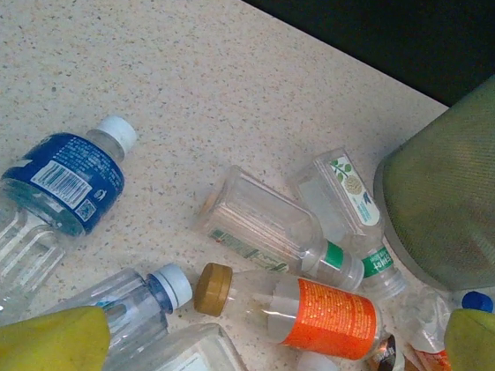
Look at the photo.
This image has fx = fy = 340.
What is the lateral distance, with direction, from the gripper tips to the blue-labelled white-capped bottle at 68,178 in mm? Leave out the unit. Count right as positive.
-133
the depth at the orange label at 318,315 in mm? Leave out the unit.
272
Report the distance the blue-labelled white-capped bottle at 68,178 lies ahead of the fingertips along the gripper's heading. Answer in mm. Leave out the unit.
130
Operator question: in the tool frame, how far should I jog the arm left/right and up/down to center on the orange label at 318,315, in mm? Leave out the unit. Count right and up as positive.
34, -133
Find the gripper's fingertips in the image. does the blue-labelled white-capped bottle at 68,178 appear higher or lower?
higher
